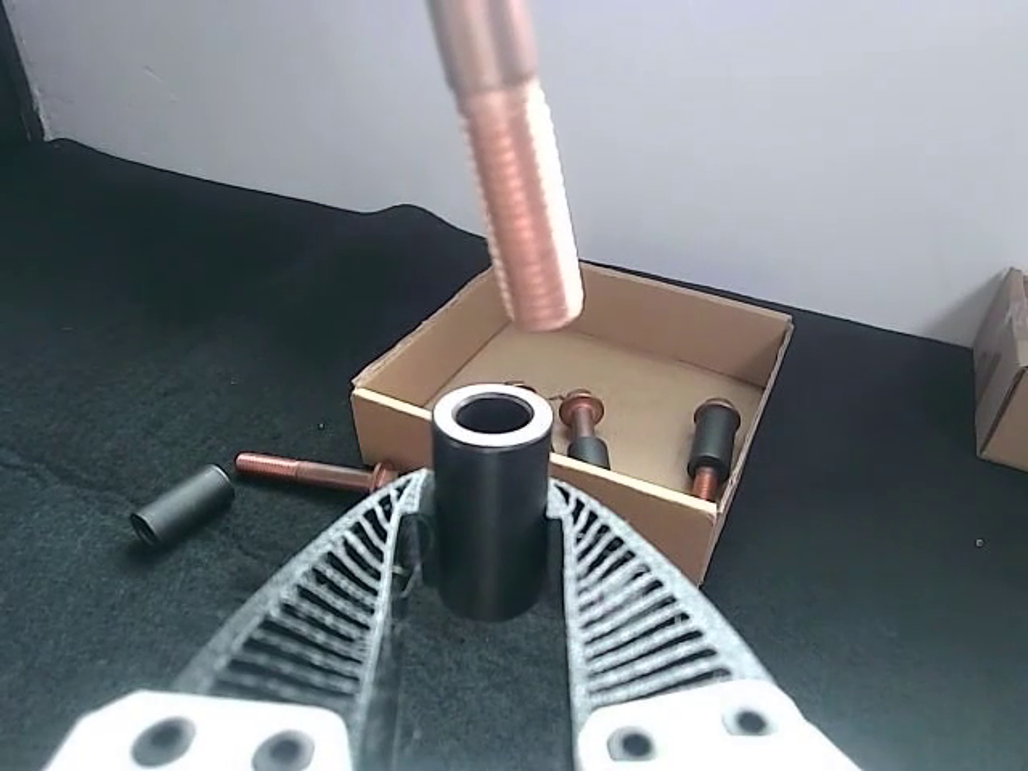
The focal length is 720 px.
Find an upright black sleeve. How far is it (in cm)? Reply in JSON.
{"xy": [490, 524], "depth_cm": 10.6}
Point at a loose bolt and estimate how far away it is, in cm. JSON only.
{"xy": [305, 471], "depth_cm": 30.6}
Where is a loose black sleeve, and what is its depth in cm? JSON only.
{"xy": [180, 505], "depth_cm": 28.0}
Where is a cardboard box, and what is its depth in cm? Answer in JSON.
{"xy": [755, 346], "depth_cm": 36.7}
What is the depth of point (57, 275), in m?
0.446
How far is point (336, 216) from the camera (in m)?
0.534
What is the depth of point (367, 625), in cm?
9.1
